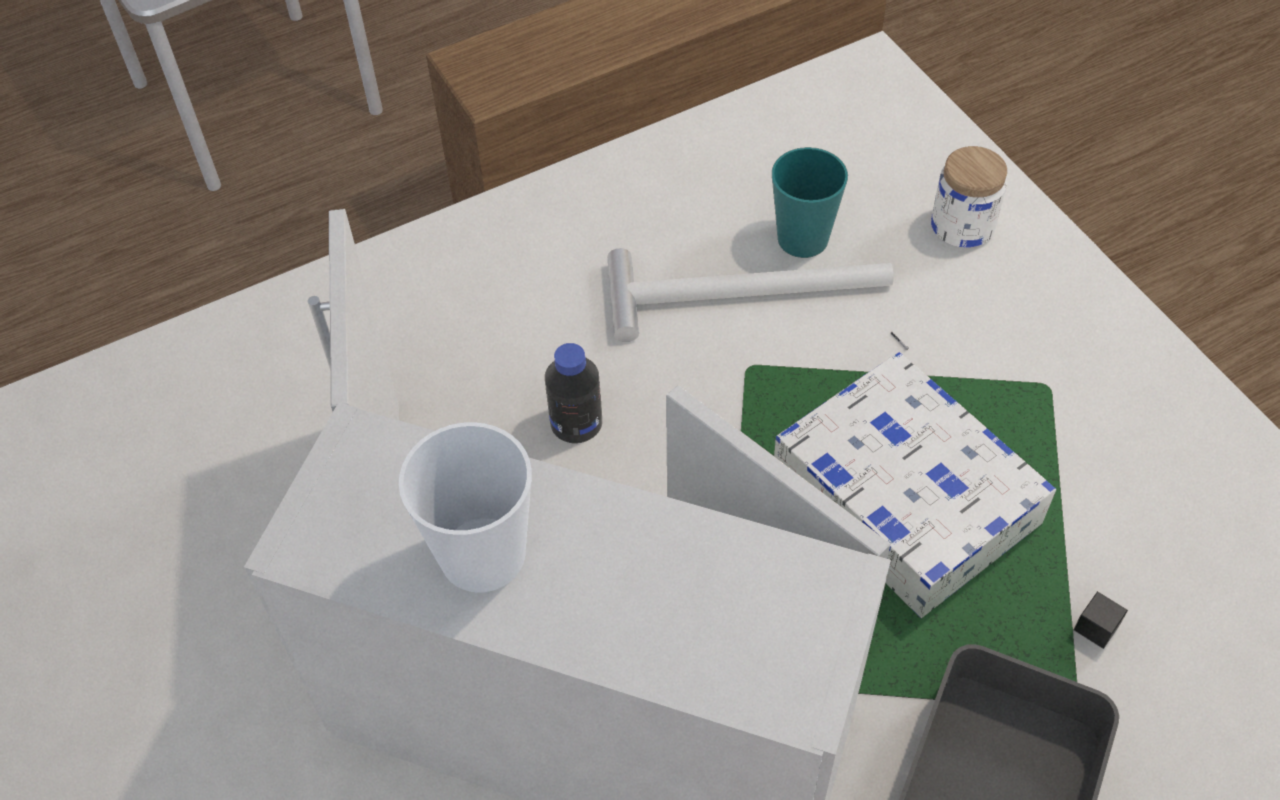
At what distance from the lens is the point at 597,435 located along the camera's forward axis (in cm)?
146.3

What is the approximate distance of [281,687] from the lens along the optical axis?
1310mm

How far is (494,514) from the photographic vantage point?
1052mm

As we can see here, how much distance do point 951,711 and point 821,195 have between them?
59.7 centimetres

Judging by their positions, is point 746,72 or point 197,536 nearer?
point 197,536

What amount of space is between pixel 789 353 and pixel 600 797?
546mm

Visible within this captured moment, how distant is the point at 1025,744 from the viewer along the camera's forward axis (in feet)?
4.127

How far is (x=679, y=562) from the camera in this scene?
1.037m

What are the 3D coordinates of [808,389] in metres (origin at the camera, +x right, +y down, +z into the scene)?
(0.175, -0.011, 1.489)

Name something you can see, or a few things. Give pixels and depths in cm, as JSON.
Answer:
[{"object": "hammer", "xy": [724, 287], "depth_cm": 154.5}, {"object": "cup", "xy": [469, 497], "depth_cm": 103.8}]

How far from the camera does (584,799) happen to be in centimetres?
118.5

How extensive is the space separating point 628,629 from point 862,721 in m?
0.363

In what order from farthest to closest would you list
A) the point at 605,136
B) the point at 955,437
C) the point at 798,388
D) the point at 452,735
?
the point at 605,136
the point at 798,388
the point at 955,437
the point at 452,735

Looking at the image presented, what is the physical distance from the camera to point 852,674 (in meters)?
0.983

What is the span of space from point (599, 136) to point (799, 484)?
5.273ft

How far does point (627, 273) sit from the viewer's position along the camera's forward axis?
5.105ft

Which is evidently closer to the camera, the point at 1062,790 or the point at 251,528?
the point at 1062,790

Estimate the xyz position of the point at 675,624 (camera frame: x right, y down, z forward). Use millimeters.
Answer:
(25, 157, 1008)
